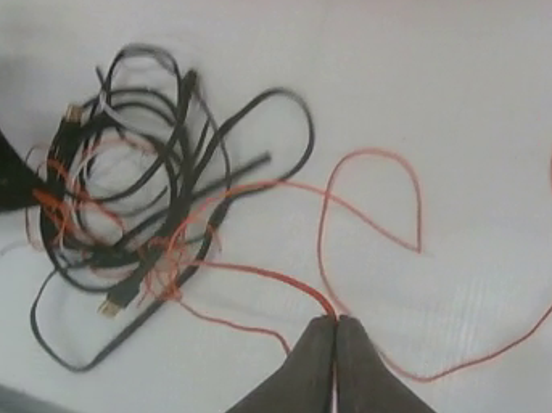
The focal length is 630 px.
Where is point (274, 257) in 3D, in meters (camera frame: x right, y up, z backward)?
(0.000, -0.038, -0.470)

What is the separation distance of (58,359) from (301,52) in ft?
1.04

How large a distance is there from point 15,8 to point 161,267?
0.31m

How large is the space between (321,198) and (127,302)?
0.18 m

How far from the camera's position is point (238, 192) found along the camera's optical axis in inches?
19.41

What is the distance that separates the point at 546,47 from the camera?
422 mm

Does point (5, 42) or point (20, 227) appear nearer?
point (20, 227)

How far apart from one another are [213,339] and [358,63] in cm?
23.6

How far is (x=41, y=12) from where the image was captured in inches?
24.25

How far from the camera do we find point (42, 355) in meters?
0.53

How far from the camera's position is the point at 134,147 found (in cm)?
54.2

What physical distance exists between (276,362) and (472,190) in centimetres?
18.7

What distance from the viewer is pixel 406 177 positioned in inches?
17.39

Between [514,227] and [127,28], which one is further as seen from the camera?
[127,28]

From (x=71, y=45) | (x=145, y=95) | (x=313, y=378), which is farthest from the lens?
(x=71, y=45)

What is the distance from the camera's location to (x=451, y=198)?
1.395ft

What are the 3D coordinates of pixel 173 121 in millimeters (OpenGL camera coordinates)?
(-82, 70, -528)

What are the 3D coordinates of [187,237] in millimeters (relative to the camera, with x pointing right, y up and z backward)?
(-68, -24, -501)

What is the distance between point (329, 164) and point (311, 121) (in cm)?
3.8

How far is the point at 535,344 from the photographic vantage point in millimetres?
383

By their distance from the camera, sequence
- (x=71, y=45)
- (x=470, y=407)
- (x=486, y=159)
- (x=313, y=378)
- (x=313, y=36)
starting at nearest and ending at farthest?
(x=313, y=378) < (x=470, y=407) < (x=486, y=159) < (x=313, y=36) < (x=71, y=45)

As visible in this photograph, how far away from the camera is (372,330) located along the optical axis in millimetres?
428
